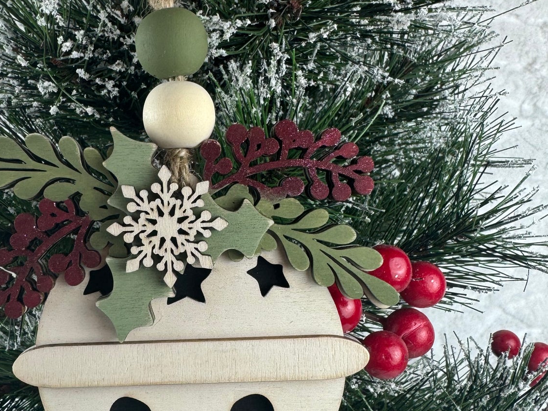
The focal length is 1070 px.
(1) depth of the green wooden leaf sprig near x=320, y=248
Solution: roughly 0.30 m
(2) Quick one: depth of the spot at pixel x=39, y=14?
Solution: roughly 0.31 m
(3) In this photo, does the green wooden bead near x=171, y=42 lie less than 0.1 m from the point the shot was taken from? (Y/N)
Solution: N
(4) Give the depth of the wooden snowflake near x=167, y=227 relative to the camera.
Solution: roughly 0.29 m
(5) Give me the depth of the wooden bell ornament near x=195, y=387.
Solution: roughly 0.30 m
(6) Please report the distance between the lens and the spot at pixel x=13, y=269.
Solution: roughly 0.30 m
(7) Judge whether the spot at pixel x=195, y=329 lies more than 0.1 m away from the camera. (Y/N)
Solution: Y
